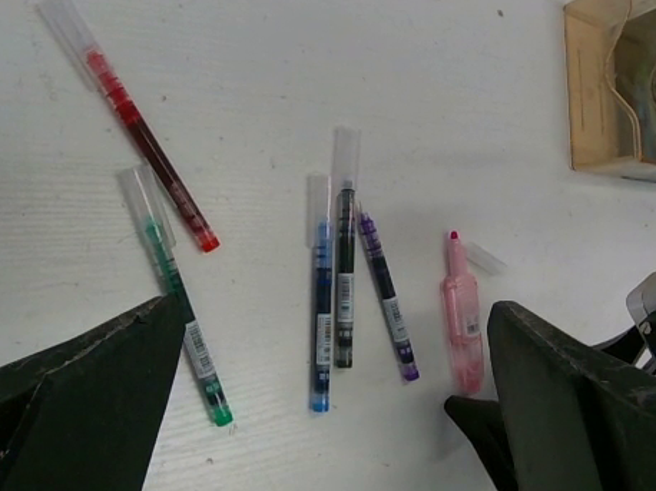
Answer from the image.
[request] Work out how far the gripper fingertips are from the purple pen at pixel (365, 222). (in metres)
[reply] 0.213 metres.
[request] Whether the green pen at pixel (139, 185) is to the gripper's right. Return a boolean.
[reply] False
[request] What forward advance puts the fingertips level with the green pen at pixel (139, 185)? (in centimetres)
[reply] 12.1 centimetres.
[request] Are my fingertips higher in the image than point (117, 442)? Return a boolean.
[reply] True.
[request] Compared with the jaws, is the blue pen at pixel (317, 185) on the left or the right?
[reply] Left.
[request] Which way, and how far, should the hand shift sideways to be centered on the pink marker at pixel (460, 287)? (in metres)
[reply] 0.082 metres right.
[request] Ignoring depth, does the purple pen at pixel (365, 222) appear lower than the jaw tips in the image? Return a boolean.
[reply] False.
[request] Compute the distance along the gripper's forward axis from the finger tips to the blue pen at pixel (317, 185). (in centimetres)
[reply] 16.7 centimetres.
